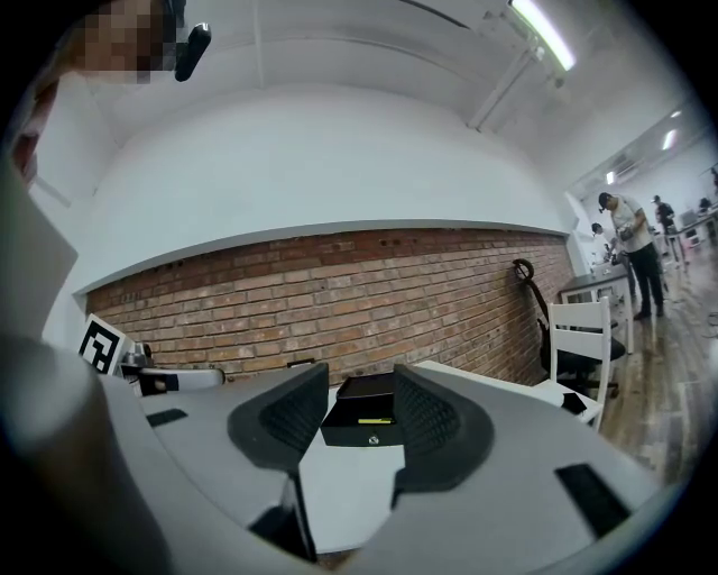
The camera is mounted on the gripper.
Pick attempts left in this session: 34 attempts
- Pick the farther one: the spot at (401, 235) or the spot at (355, 192).
- The spot at (401, 235).
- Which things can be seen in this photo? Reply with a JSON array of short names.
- ["gripper jaws", "black box", "white table", "brick wall", "white chair", "black-and-white square marker", "people", "ceiling light", "wooden floor"]
- Tell me the distance from the viewpoint to the box near (361, 430).
- 0.282m.
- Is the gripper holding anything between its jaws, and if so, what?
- No, the gripper's jaws are open and don't appear to be holding anything.
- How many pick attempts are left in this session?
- 34 attempts
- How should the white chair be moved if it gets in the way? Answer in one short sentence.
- Grip it firmly by the backrest and lift it rather than dragging it across the floor.
- For this image, is the spot at (348, 286) less than 1m away from the camera? Return a boolean.
- True
